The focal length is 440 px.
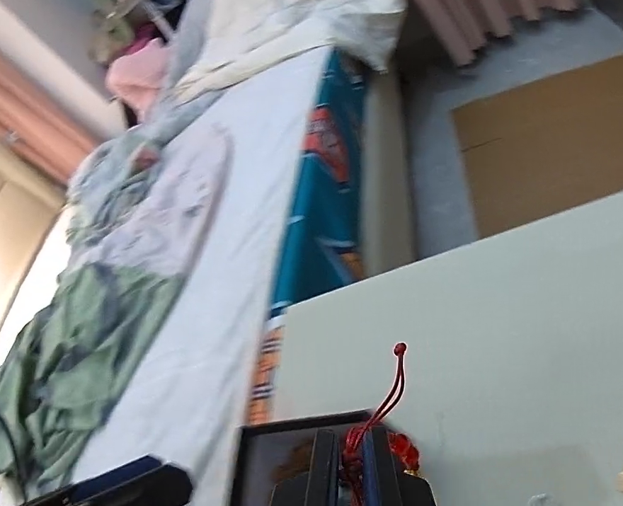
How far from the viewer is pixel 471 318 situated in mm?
298

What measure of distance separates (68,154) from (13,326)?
97.2 cm

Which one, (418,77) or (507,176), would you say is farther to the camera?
(418,77)

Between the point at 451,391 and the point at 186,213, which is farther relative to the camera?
the point at 186,213

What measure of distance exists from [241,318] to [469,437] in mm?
284

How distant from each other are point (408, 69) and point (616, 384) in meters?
1.61

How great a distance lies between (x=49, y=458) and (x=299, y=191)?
1.765 feet

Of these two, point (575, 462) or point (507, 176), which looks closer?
point (575, 462)

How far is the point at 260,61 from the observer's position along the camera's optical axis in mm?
1132

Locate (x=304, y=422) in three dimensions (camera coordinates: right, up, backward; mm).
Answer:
(-6, -106, -260)

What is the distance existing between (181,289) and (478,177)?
0.80 m

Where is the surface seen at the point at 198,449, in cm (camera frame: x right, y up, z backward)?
(-11.1, -18.1, -37.5)

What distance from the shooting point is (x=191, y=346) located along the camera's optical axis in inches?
19.31

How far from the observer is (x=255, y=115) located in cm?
90.9

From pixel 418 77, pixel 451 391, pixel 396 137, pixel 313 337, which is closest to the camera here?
pixel 451 391

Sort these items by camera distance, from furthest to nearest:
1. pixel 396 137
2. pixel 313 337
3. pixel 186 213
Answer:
pixel 396 137 > pixel 186 213 > pixel 313 337

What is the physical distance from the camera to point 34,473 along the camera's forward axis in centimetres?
50.9

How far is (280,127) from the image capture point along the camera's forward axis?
2.519 ft

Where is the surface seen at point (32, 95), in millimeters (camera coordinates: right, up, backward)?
(-1422, 870, -1811)

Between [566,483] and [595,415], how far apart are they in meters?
0.04

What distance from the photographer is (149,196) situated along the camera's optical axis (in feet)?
3.27

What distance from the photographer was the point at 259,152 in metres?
0.75

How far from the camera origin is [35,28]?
164.6 centimetres
